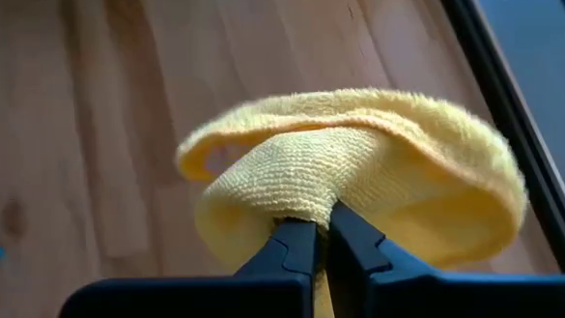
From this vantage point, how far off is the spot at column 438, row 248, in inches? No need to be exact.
5 inches
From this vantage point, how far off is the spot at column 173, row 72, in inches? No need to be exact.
12 inches
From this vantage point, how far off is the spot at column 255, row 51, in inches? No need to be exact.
12 inches
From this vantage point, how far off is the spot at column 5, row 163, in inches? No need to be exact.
11 inches
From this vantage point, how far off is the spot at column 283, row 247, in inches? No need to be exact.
3 inches
